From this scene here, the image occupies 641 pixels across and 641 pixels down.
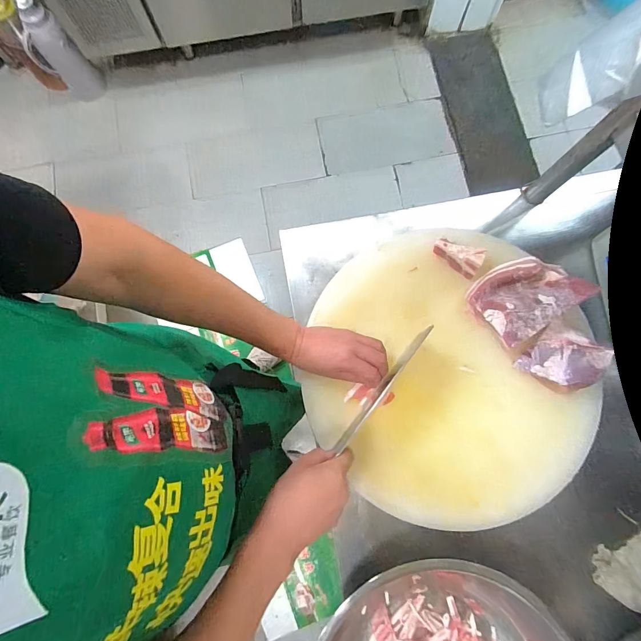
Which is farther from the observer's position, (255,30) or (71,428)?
(255,30)

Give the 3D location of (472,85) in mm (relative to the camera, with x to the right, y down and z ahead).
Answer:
(686, -1057, 1589)

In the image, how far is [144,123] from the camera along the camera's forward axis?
1.67 m

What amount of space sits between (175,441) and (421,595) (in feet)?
1.69

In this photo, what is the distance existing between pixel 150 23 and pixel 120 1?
12.1 centimetres

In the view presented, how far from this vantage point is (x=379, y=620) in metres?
0.55

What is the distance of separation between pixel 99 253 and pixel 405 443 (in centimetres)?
46.1

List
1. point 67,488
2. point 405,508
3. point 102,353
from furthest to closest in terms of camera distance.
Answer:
point 405,508 > point 102,353 > point 67,488

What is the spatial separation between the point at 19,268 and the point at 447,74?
1986mm

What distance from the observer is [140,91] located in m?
1.67

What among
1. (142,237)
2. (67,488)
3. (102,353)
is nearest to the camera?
(67,488)

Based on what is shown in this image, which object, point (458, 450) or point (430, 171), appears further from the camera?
point (430, 171)

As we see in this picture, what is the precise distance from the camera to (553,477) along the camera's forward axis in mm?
523

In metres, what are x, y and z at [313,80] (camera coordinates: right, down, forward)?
(-0.035, -1.181, 1.736)

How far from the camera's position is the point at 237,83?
175.9 centimetres

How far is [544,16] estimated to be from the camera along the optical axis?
1.63m

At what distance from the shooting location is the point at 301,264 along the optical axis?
65.5 centimetres

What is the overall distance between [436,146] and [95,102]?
1575 mm

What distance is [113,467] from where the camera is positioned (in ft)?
0.74

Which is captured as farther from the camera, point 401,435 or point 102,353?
point 401,435

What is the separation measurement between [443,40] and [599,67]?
1.67m

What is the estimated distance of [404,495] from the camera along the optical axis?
517 mm

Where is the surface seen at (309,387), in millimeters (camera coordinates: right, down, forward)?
(-16, 104, 545)
